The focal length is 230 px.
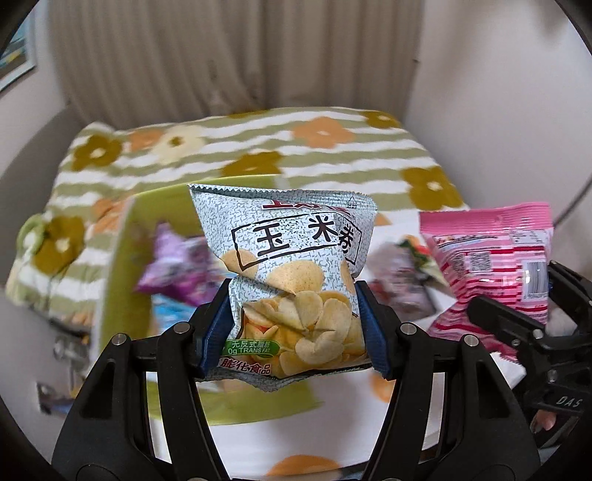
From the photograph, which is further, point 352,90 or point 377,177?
point 352,90

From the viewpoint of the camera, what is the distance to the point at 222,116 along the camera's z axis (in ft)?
3.345

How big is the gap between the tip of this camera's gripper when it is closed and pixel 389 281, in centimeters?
18.0

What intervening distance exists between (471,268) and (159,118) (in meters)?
1.520

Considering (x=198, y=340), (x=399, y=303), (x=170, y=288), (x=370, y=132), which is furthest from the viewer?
(x=370, y=132)

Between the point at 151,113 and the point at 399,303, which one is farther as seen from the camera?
the point at 151,113

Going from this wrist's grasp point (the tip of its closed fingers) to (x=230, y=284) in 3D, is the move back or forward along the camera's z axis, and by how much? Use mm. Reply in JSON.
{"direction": "back", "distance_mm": 41}

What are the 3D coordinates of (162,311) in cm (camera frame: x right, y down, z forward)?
(-17.4, 11.1, 24.8)

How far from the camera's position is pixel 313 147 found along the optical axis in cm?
88.2

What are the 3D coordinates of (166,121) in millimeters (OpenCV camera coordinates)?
(-787, -645, 1130)

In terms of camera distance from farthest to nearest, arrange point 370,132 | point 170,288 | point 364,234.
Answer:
point 370,132 → point 170,288 → point 364,234

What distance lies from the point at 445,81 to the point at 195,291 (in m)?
1.277

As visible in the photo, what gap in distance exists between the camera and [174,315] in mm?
246

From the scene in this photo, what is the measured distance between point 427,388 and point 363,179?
780 millimetres

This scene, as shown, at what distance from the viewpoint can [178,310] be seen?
0.834ft

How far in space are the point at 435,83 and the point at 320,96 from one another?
66.7cm

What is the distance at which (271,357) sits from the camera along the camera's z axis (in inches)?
3.12

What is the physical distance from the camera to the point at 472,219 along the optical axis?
0.391 ft

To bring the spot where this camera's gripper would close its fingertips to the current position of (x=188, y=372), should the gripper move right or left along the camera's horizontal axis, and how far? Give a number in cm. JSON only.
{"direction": "left", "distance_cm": 3.1}

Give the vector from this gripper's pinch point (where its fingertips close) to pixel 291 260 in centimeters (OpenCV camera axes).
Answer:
(-0.1, -2.2, -4.7)

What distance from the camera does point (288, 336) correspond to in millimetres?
80

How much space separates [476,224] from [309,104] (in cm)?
129.0

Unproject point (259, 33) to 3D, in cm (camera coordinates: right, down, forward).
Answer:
(-17.1, -94.3, 80.3)

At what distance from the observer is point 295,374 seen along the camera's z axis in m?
0.080

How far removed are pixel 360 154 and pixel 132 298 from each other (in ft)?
2.909

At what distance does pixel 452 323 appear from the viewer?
0.100m

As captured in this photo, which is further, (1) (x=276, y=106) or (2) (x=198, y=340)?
(1) (x=276, y=106)
